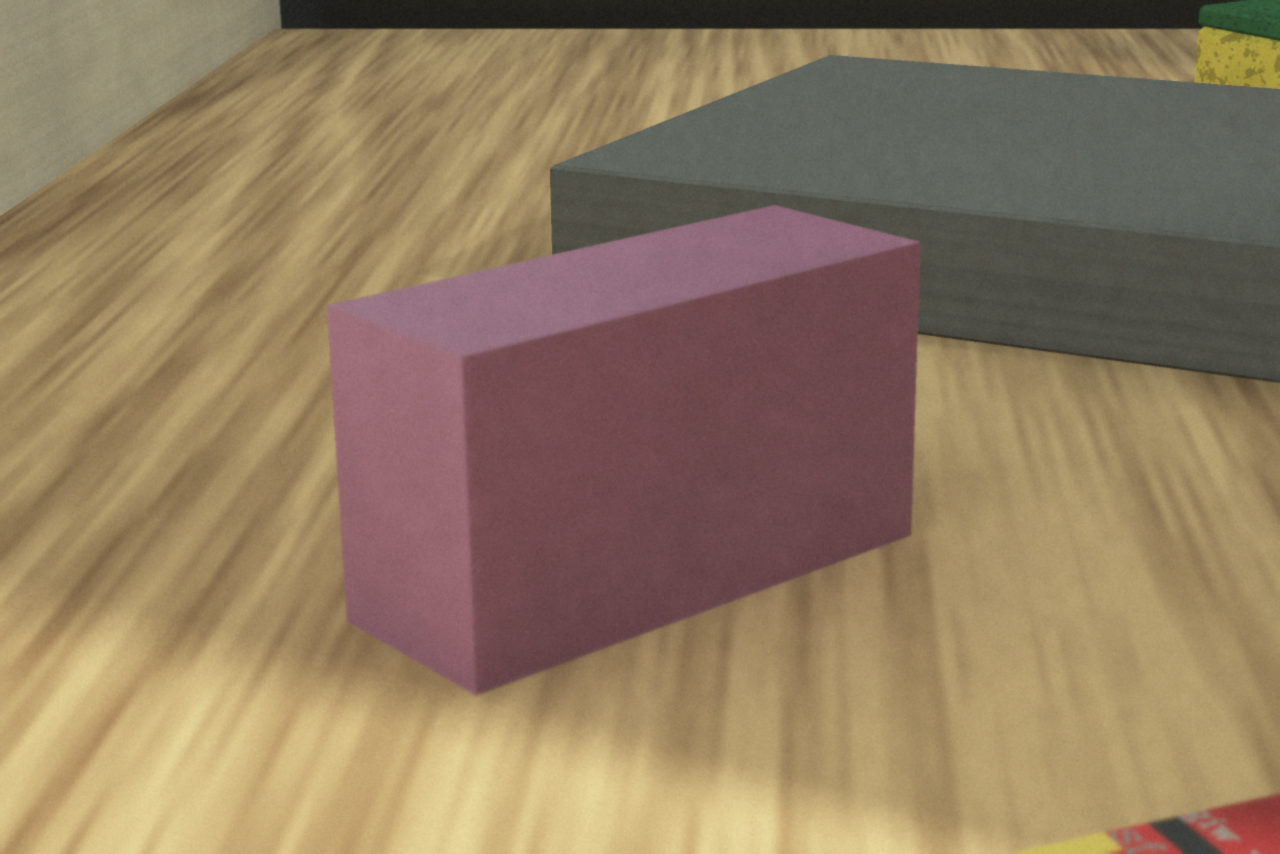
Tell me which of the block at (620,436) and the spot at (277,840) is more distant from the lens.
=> The block at (620,436).
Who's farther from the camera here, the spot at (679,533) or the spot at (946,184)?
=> The spot at (946,184).
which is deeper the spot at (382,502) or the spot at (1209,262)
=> The spot at (1209,262).
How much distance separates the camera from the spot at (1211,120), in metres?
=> Approx. 0.512 metres.
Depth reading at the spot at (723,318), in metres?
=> Approx. 0.306 metres.
